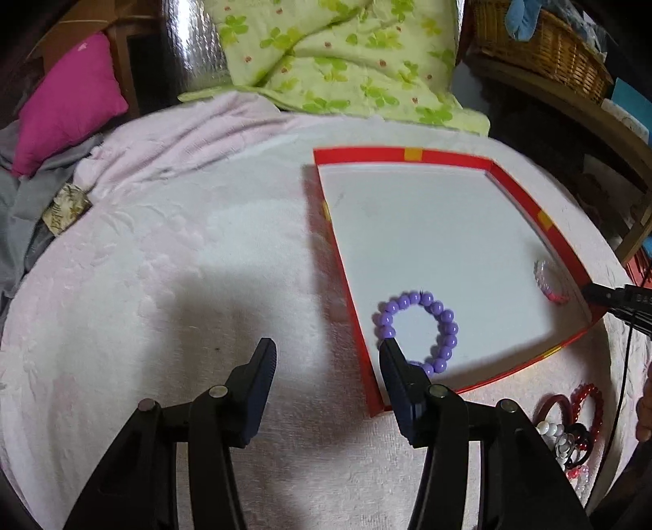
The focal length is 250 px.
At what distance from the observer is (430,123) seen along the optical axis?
0.45m

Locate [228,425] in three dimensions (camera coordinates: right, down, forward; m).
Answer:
(-0.031, 0.046, 0.065)

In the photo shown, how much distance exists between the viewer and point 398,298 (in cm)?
16.2

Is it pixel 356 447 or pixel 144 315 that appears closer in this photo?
pixel 356 447

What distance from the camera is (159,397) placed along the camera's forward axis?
12.5 centimetres

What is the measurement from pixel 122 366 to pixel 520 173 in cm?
63.9

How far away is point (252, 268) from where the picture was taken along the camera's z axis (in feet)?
0.63

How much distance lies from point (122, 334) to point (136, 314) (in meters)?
0.02

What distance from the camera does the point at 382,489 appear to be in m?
0.10

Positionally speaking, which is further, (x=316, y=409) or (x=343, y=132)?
(x=343, y=132)

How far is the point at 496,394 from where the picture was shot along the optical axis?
12.5 cm

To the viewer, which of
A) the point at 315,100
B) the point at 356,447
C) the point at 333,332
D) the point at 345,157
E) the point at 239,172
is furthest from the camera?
the point at 315,100

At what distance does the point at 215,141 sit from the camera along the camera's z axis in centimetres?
34.3

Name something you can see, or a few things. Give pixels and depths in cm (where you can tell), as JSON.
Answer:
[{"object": "purple bead bracelet", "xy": [417, 330]}, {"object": "red-rimmed tray", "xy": [407, 155], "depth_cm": 27.3}]

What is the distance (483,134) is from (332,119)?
401mm

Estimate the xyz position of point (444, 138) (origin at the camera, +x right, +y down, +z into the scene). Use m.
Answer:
(0.238, -0.283, 0.403)

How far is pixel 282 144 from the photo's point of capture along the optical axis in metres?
0.35

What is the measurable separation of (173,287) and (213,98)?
378 millimetres
